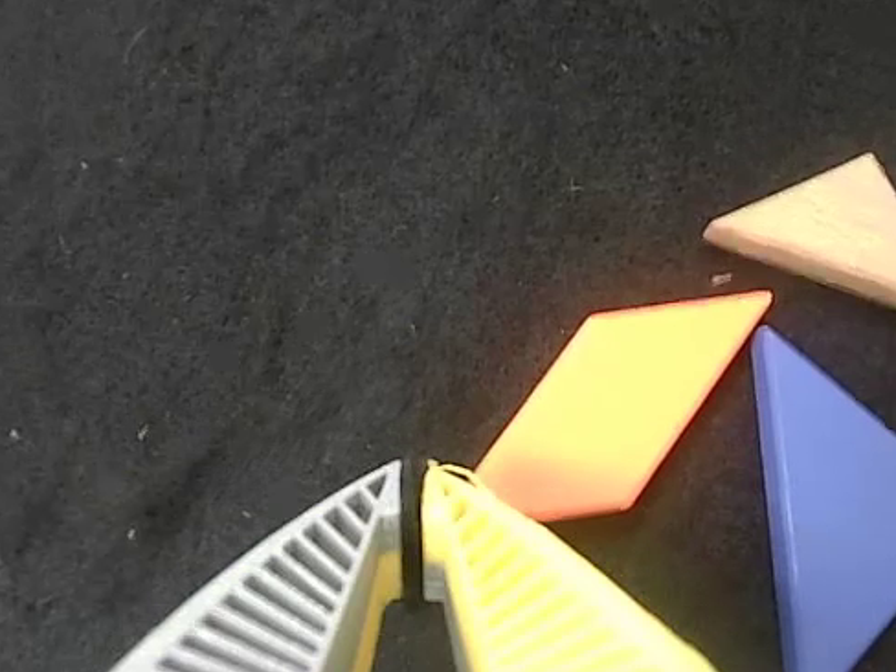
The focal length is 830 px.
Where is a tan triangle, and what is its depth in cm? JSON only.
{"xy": [843, 232], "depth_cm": 15.6}
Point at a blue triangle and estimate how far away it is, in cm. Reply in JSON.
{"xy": [863, 516], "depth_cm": 14.2}
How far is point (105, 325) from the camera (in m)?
0.17
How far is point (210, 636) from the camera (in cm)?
9.0
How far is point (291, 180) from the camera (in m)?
0.17
